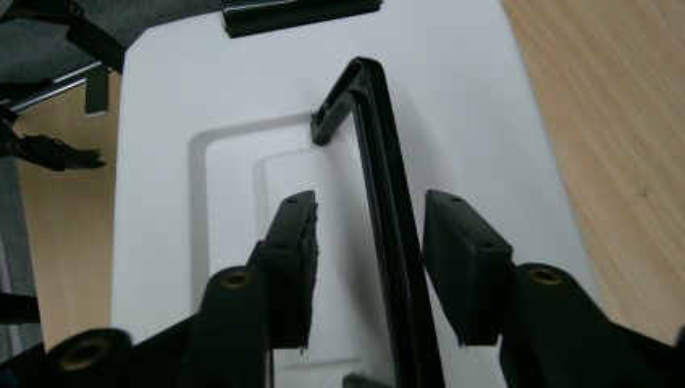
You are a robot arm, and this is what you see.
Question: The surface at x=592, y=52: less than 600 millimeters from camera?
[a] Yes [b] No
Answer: a

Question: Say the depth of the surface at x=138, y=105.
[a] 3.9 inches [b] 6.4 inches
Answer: b

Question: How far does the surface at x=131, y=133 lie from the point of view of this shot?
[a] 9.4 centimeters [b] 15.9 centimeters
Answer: b

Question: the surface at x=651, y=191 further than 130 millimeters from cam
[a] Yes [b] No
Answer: a

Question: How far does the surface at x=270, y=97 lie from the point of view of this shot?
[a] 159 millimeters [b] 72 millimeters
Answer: a

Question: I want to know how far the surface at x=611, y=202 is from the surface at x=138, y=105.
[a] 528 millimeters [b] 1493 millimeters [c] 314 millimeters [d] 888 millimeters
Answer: c

